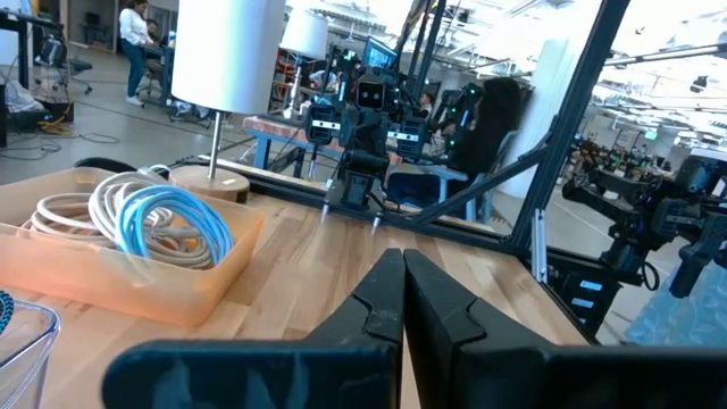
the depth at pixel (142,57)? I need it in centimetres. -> 523
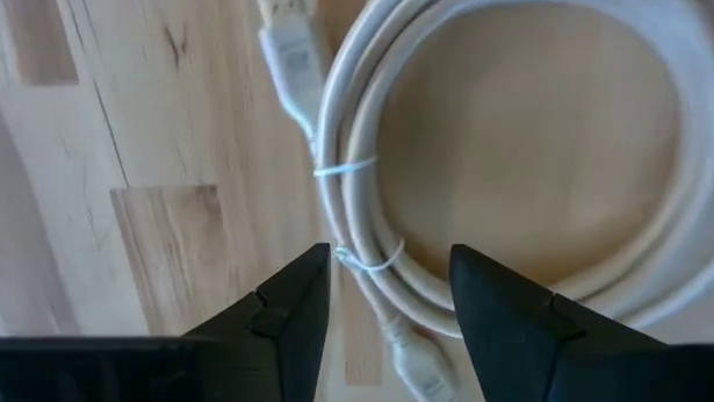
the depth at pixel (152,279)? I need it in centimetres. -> 16
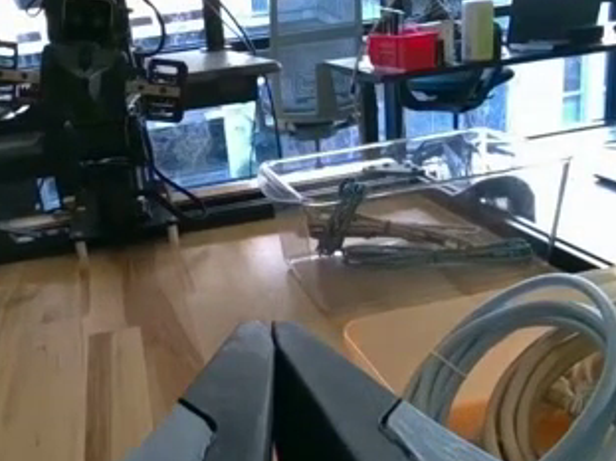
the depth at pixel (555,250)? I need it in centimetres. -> 60
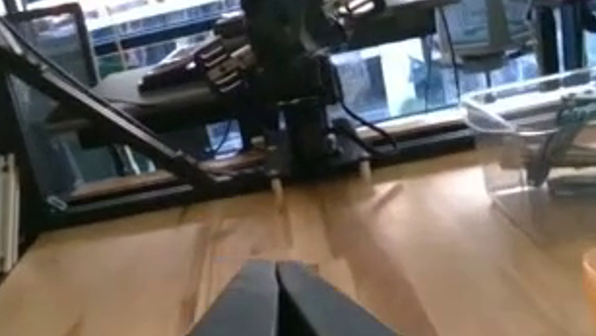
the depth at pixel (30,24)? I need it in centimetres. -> 200
